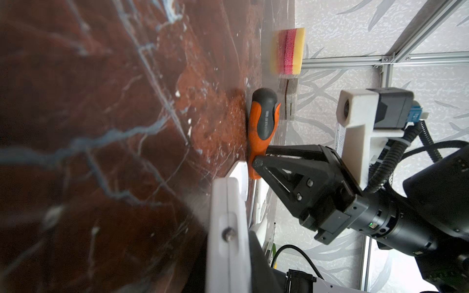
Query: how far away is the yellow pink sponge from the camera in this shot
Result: Approximately 39.7 centimeters
